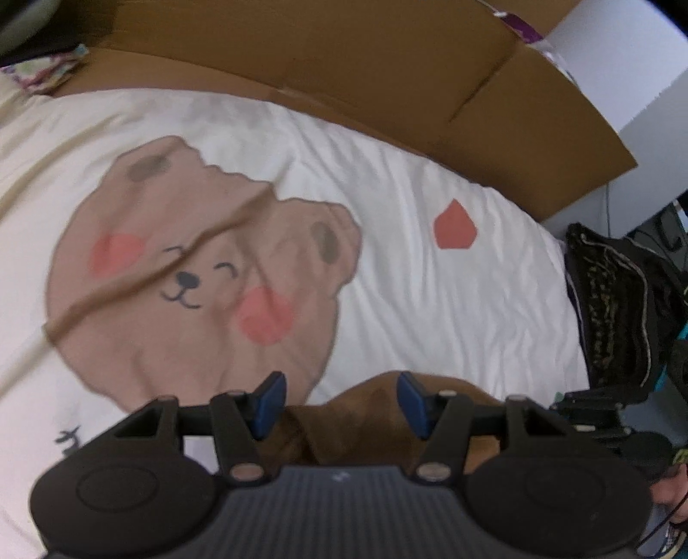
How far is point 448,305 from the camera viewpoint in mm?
255

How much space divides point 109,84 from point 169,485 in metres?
0.436

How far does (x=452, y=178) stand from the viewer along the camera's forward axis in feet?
1.150

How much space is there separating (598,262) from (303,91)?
1.518ft

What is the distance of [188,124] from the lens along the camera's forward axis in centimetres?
22.0

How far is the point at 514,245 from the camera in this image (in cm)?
34.1

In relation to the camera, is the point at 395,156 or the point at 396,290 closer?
the point at 396,290

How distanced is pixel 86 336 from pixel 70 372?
2.3 centimetres

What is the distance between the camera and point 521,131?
299 millimetres

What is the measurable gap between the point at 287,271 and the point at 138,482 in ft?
0.551

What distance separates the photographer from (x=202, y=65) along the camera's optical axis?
310 mm

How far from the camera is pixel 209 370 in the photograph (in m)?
0.160

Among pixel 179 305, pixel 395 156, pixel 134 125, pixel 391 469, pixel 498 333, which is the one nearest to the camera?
pixel 391 469

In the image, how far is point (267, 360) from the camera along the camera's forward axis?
177 mm

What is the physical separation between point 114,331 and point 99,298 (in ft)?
0.075

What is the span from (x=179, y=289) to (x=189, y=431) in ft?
0.353

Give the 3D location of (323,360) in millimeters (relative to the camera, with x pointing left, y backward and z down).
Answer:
(10, -191, 36)

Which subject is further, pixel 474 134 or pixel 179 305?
pixel 474 134

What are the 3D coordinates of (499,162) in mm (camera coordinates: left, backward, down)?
(-215, -354, -184)

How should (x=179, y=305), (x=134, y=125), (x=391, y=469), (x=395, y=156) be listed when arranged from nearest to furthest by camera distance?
(x=391, y=469) → (x=179, y=305) → (x=134, y=125) → (x=395, y=156)

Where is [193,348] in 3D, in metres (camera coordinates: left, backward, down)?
(0.080, -0.161, 0.026)

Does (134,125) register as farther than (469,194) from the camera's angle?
No

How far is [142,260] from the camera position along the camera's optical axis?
164 mm
